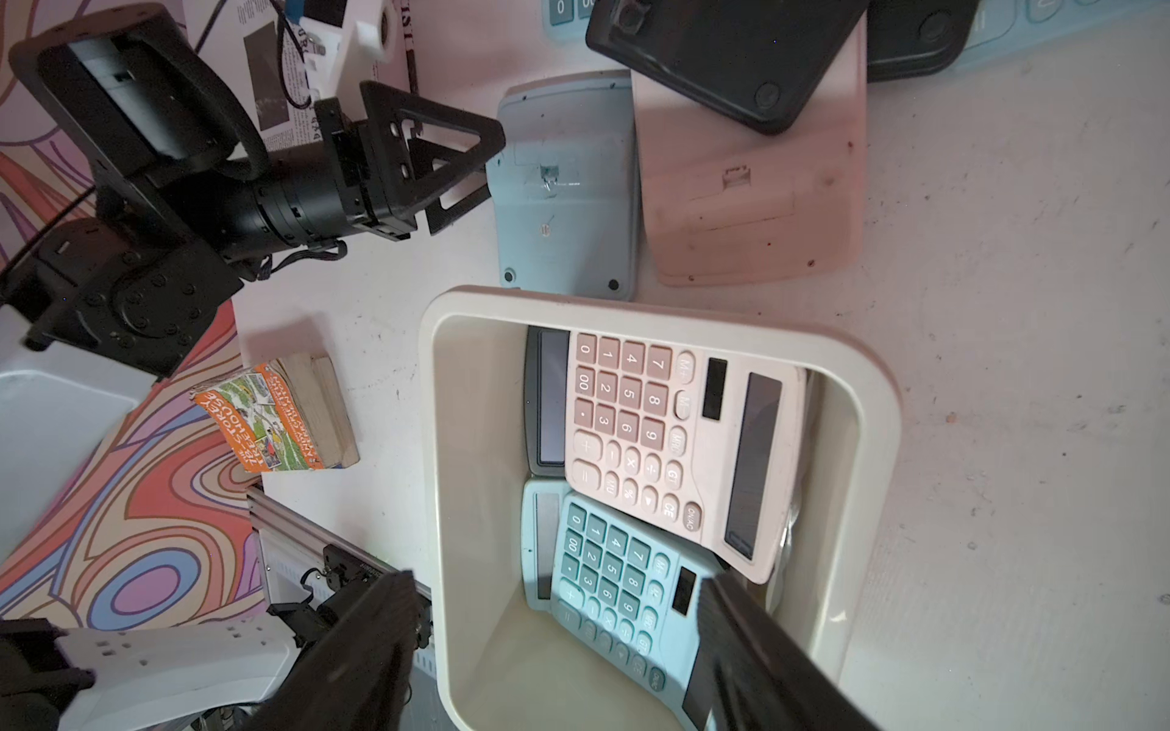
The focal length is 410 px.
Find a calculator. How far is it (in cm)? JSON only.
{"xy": [684, 422], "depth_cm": 24.3}
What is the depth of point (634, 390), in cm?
25.6
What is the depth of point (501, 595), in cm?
32.1
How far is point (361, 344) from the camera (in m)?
0.474
